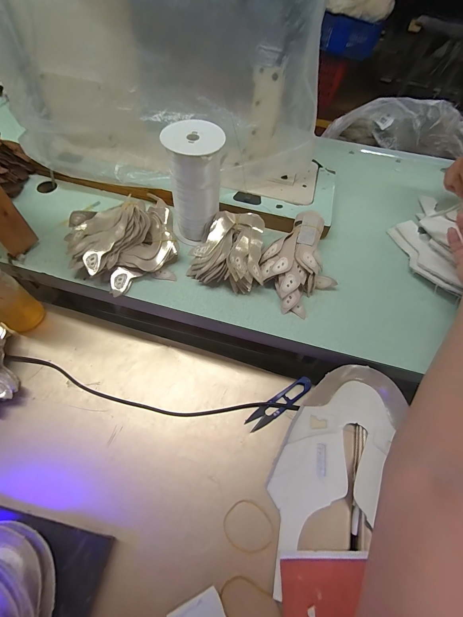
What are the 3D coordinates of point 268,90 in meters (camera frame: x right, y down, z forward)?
(0.058, -0.341, 0.435)

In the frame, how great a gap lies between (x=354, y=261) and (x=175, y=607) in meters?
0.487

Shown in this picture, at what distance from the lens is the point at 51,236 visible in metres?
0.445

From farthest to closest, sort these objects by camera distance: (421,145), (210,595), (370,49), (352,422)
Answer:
(370,49), (421,145), (352,422), (210,595)

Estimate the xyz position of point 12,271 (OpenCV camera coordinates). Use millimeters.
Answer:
(-333, -57, 424)

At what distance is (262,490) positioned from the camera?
1.049 ft

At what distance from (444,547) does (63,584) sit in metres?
0.319

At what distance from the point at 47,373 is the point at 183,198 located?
308 millimetres

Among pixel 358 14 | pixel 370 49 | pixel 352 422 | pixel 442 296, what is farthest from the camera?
pixel 370 49

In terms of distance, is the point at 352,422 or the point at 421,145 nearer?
the point at 352,422

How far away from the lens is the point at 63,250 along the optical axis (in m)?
0.422

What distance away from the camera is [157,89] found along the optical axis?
1.316ft

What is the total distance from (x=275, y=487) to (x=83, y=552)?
0.203 m

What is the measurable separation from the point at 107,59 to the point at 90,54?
0.026 metres

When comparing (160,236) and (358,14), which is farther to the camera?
(358,14)

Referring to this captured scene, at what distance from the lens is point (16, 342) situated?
1.293ft

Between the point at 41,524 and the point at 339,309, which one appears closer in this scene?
the point at 41,524

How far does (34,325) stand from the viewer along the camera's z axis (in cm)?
40.6

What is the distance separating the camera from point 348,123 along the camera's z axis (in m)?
0.813

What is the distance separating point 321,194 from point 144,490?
0.524 meters

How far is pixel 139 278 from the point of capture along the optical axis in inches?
16.52

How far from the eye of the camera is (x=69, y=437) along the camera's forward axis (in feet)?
1.103

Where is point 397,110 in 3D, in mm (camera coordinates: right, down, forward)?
(437, -521, 733)
